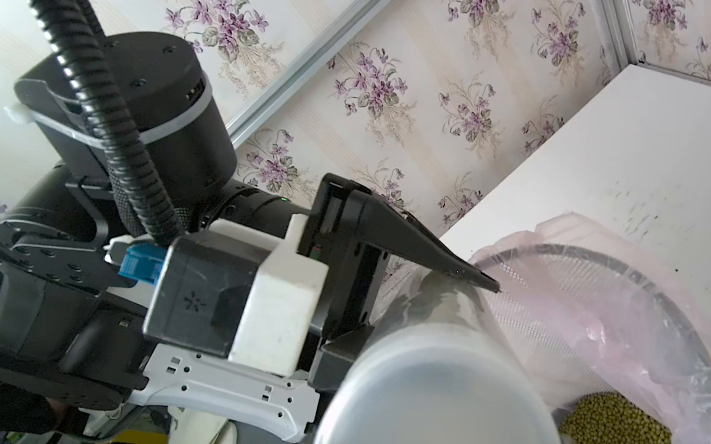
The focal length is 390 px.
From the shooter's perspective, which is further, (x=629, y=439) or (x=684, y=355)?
(x=629, y=439)

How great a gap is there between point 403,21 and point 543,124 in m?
0.361

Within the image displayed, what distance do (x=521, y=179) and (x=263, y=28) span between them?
495 mm

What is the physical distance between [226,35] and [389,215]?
0.519m

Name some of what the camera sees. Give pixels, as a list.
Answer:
- wire-mesh bin (534, 282)

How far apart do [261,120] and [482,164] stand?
0.430 meters

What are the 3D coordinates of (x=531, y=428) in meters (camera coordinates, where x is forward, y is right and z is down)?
(0.076, 0.038, 0.041)

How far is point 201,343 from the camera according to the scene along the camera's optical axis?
0.128 metres

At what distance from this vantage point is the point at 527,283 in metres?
0.296

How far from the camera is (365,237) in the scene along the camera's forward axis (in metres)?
0.197

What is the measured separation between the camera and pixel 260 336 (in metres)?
0.127

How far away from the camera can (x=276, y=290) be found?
124 millimetres

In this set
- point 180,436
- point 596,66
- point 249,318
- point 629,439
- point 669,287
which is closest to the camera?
point 249,318

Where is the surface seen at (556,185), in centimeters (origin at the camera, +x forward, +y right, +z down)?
(64.3, 36.1, -6.2)

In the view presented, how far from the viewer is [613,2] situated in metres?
0.648

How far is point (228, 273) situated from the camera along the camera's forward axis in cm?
12.5

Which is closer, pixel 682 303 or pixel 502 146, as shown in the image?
pixel 682 303

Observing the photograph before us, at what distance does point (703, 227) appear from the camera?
1.403ft
